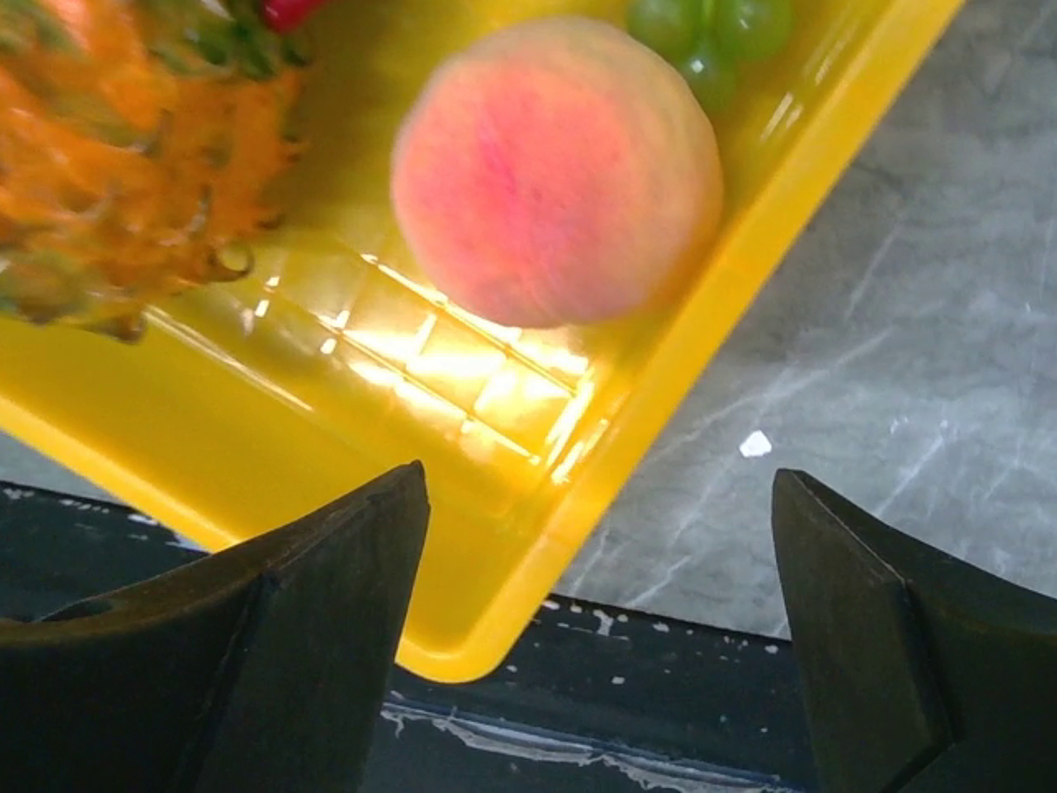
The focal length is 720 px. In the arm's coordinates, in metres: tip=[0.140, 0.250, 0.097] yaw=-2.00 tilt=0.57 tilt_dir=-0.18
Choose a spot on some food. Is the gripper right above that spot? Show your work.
Food: pixel (554, 157)
Spot straight below the gripper: (620, 438)
Gap right in the image ≈ -0.011 m
Gap up in the image ≈ 0.064 m
Image right, in the arm's axes = (cos(yaw), sin(yaw)) = (cos(-2.00), sin(-2.00)) = (-0.416, -0.909)
Image up, in the arm's axes = (-sin(yaw), cos(yaw)) = (0.909, -0.416)
Move = gap right * image right + gap up * image up = -0.011 * (-0.416, -0.909) + 0.064 * (0.909, -0.416) = (0.063, -0.017) m
New position = tip + move = (0.140, 0.250) + (0.063, -0.017) = (0.203, 0.233) m
Distance to move = sqrt(0.063^2 + (-0.017)^2) = 0.065 m
Lined up (within 0.02 m)? 0.065 >= 0.02, so no
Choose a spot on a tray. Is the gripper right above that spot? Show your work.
Tray: pixel (309, 375)
Spot straight below the gripper: (620, 438)
Gap right in the image ≈ -0.117 m
Gap up in the image ≈ -0.005 m (as if seen from straight overhead; perspective puts the point's pixel above the landing spot)
Image right, in the arm's axes = (cos(yaw), sin(yaw)) = (cos(-2.00), sin(-2.00)) = (-0.416, -0.909)
Image up, in the arm's axes = (-sin(yaw), cos(yaw)) = (0.909, -0.416)
Move = gap right * image right + gap up * image up = -0.117 * (-0.416, -0.909) + (-0.005) * (0.909, -0.416) = (0.044, 0.108) m
New position = tip + move = (0.140, 0.250) + (0.044, 0.108) = (0.184, 0.358) m
Distance to move = sqrt(0.044^2 + 0.108^2) = 0.117 m
Lined up (within 0.02 m)? 0.117 >= 0.02, so no
